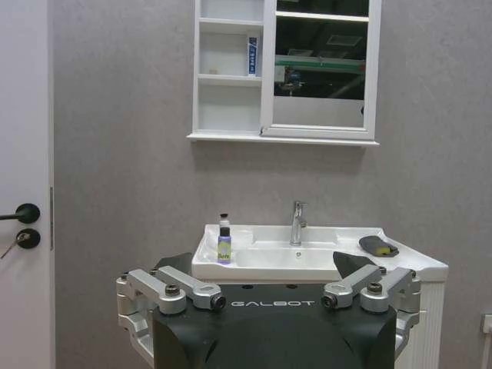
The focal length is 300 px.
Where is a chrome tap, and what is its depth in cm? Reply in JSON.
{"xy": [300, 223], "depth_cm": 128.8}
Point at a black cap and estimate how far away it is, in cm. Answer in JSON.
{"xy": [224, 230], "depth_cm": 101.1}
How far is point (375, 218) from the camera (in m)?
1.399
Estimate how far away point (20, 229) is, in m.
0.736
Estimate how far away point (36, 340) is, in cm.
76.4
